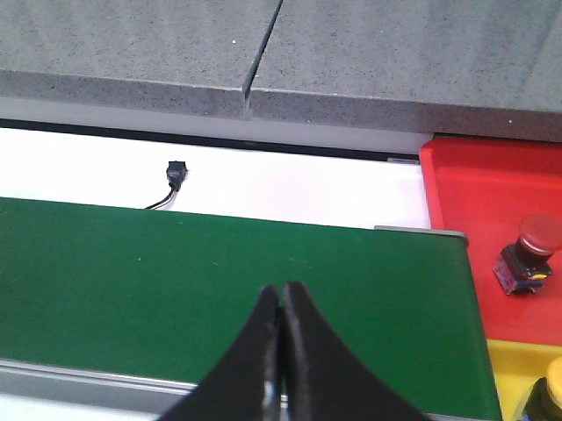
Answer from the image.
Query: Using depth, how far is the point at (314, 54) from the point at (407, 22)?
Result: 16.3 cm
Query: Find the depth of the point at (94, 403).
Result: 34.1 cm
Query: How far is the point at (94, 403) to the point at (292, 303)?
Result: 31.2 cm
